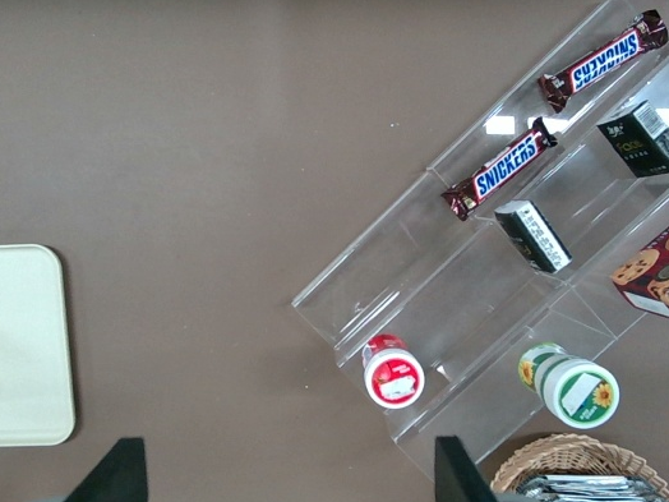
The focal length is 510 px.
[request] Could you estimate how far point [231, 436] is from the camera?
[A] 0.309 meters
[B] 0.634 meters
[reply] [B] 0.634 meters
[request] Point [275, 372] closer than 1 meter to the lens?
[A] No
[B] Yes
[reply] [B] Yes
[request] Guess how far point [576, 396] is from the lens.
[A] 0.174 meters
[B] 0.381 meters
[C] 0.564 meters
[D] 0.257 meters
[reply] [B] 0.381 meters
[request] What's the as-the-crow-flies distance from point [44, 357] to point [604, 199]?
[A] 0.430 meters
[B] 0.708 meters
[reply] [B] 0.708 meters
[request] From where this photo was taken, how far away is point [512, 280]?
[A] 1.315 meters
[B] 0.618 meters
[reply] [B] 0.618 meters
[request] how far point [188, 141] from point [576, 396]
[A] 0.245 meters
[B] 0.485 meters
[reply] [B] 0.485 meters
